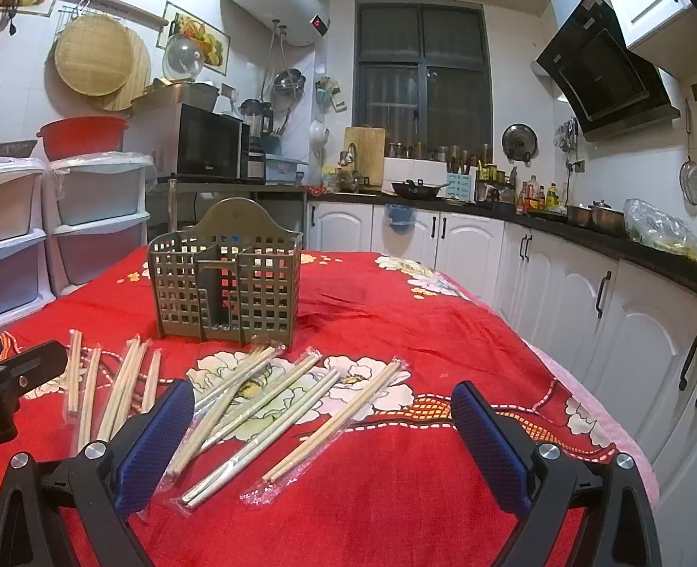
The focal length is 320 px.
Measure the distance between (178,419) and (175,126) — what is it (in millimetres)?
1062

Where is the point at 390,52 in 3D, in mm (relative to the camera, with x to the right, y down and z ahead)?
(414, -2024, 2201)

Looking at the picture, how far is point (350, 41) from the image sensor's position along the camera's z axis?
209.7 centimetres

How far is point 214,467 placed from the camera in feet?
0.551

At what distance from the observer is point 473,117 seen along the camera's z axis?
215.0 centimetres

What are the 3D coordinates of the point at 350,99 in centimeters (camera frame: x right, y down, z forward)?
(4.5, -148.7, 224.0)

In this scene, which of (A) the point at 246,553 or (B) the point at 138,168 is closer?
(A) the point at 246,553

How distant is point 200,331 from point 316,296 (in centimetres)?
20.0

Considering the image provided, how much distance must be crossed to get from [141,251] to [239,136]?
2.493 feet

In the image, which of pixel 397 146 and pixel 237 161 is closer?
pixel 237 161

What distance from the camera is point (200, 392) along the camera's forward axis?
24.1cm

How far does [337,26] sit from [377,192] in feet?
5.233

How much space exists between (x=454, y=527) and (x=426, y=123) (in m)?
2.657

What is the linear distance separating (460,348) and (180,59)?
158.8 cm

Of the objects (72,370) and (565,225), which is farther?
(565,225)

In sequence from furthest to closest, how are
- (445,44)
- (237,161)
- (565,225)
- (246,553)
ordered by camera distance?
(445,44)
(237,161)
(565,225)
(246,553)

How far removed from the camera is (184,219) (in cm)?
140.0

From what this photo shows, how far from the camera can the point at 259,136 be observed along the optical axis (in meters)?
1.373

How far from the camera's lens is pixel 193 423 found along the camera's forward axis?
201 millimetres

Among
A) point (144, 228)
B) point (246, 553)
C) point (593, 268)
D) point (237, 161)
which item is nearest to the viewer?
point (246, 553)

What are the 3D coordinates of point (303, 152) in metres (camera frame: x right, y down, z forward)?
(-0.313, -0.953, 2.141)

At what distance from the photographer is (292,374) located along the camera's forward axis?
0.292 metres

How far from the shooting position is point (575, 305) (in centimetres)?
81.3
